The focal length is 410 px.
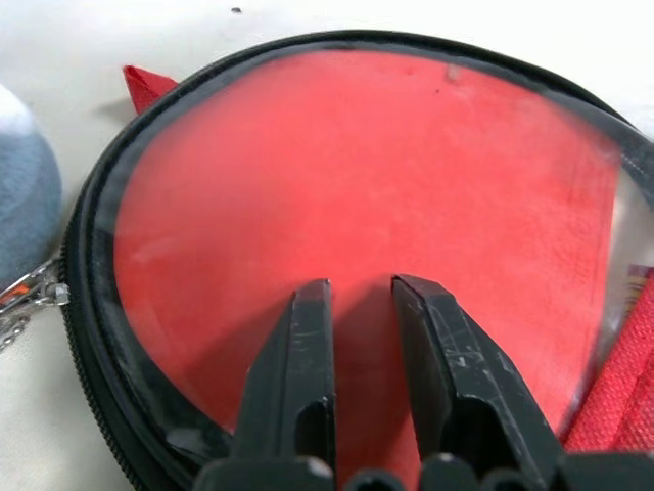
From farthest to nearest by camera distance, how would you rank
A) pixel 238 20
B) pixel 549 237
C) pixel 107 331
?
pixel 238 20
pixel 549 237
pixel 107 331

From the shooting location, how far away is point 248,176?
125 millimetres

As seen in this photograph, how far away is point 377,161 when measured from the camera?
0.134 metres

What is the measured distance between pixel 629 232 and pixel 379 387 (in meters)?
0.097

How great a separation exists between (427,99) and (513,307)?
0.084 meters

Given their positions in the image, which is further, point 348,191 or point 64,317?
point 348,191

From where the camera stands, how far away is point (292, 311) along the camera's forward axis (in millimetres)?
85

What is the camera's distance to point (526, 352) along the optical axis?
3.97 inches

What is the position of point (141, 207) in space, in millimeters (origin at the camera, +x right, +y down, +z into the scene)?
(-53, -11, 114)

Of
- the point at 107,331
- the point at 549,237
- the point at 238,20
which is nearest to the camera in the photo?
the point at 107,331

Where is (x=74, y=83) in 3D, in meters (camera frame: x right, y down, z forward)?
(-0.098, -0.063, 0.154)

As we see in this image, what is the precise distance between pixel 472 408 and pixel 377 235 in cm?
6.5

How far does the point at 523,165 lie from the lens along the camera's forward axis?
13.7 centimetres

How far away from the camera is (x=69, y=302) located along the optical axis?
9.6 cm

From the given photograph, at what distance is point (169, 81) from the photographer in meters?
0.142

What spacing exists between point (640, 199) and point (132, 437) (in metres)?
0.164

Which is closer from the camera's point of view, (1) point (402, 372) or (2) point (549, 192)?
(1) point (402, 372)

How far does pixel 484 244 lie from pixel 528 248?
0.013m

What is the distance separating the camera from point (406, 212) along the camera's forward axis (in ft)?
0.408

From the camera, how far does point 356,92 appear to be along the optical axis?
0.488 ft

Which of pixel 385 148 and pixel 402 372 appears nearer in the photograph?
pixel 402 372

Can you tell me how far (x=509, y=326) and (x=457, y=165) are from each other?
58 mm

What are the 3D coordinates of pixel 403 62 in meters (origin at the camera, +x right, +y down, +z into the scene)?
(0.031, -0.073, 0.159)
